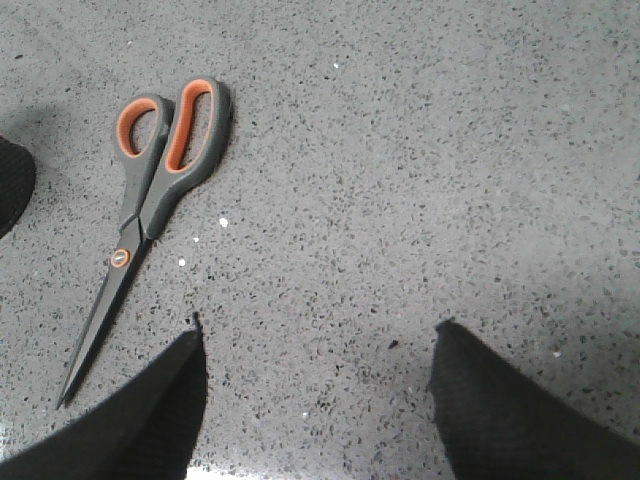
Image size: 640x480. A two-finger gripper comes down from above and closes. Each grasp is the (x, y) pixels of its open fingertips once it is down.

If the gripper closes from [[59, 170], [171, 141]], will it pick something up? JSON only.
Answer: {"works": false, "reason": "finger_hits_object"}

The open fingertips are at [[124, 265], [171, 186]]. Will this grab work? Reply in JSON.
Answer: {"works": false, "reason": "too_narrow"}

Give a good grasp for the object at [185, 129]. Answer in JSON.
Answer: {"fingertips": [[110, 229], [188, 220]]}

